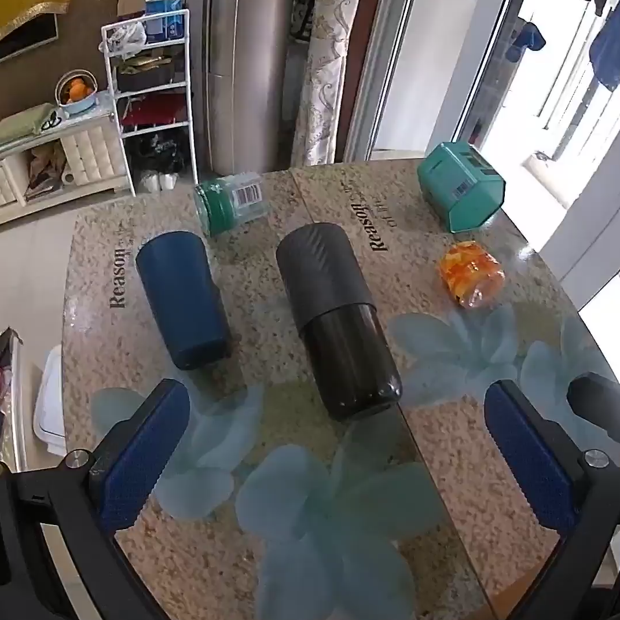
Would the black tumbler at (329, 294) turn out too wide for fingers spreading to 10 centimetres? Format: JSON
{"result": false}
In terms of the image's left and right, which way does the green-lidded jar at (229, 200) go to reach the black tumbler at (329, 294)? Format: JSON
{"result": "right"}
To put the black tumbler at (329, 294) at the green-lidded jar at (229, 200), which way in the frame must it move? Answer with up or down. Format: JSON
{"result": "up"}
